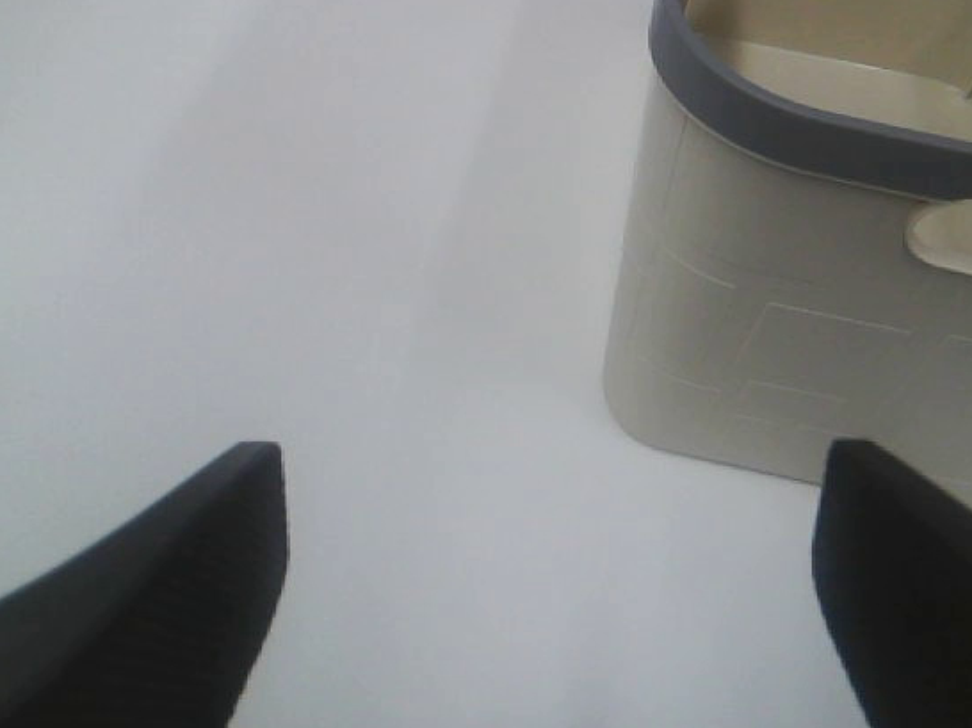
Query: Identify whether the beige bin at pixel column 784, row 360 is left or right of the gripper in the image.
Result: right
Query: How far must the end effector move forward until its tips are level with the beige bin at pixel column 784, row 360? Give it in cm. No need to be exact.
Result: ~18 centimetres
